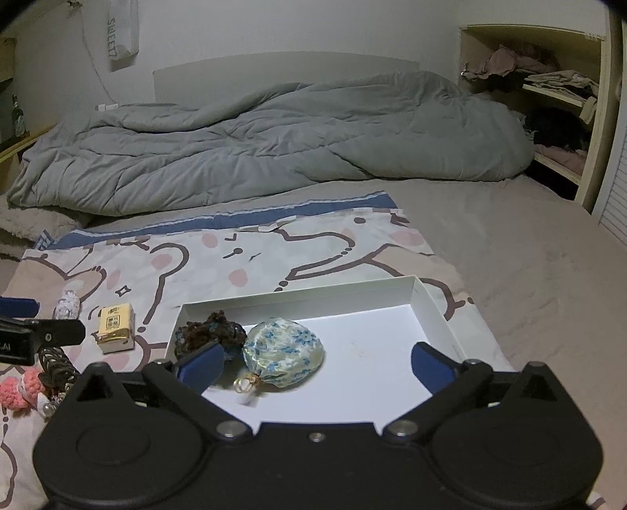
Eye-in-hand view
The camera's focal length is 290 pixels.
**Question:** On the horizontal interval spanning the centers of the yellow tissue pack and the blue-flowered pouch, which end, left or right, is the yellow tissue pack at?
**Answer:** left

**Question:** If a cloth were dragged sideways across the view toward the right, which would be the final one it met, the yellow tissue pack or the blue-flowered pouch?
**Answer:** the blue-flowered pouch

